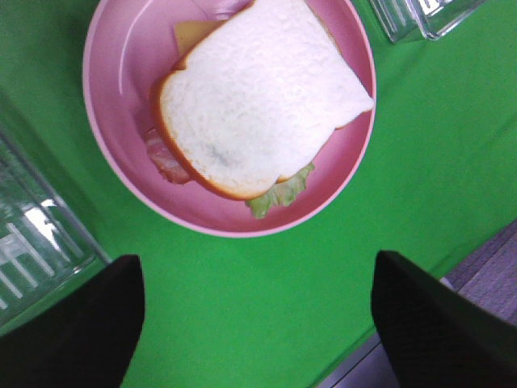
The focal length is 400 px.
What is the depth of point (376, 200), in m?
0.356
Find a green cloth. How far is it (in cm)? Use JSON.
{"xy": [264, 311], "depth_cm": 32.2}
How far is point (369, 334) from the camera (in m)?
0.364
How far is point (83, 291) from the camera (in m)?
0.094
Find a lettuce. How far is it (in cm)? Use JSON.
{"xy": [283, 193], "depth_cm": 27.6}
